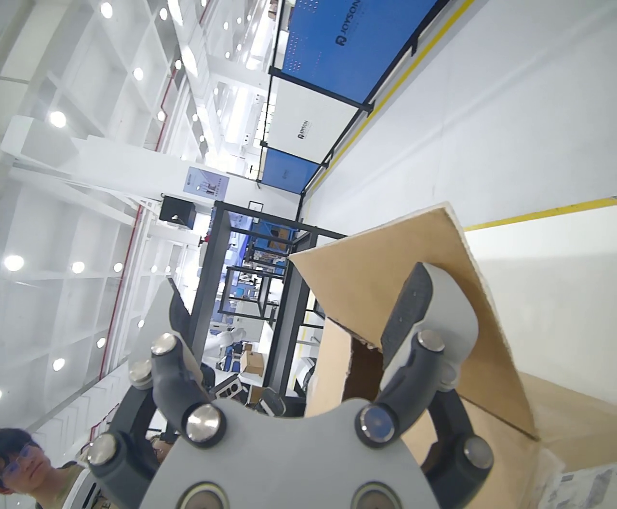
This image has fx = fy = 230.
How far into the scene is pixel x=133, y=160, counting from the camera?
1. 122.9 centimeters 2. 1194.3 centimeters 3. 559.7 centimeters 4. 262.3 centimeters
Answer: 4. 262.3 centimeters
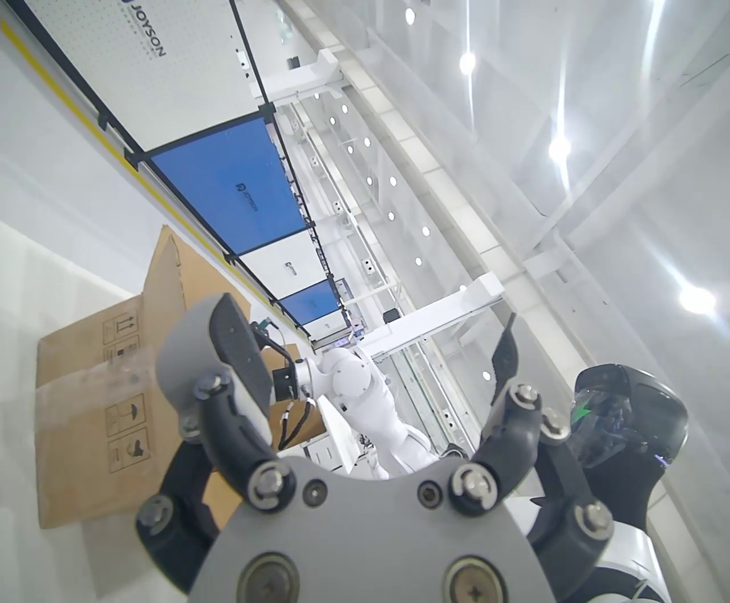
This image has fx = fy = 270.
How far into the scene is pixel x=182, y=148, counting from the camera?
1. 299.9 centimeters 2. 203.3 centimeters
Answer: 2. 203.3 centimeters
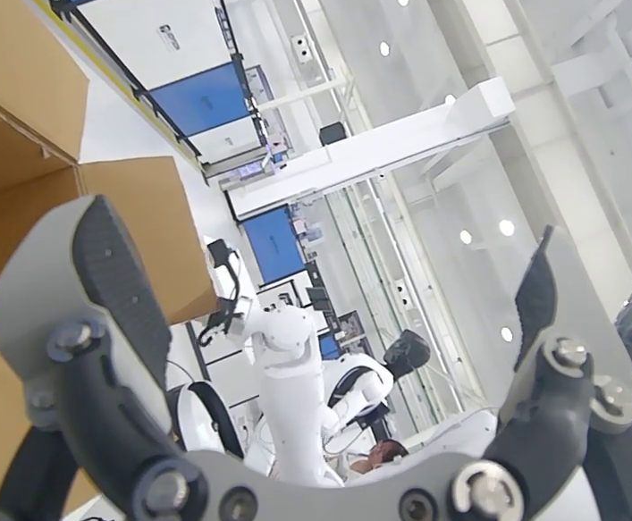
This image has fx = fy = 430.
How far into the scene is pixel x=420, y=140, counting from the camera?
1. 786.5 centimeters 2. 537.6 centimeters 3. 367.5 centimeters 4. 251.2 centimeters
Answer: 2. 537.6 centimeters
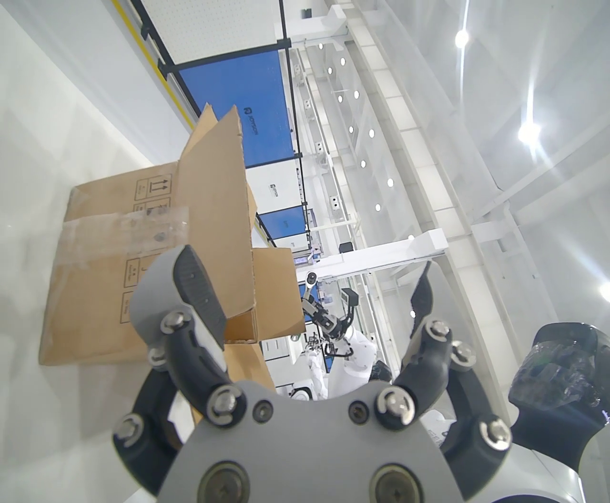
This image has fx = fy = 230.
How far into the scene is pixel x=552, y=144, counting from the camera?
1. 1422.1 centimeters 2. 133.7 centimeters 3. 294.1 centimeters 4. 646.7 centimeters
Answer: 3. 294.1 centimeters
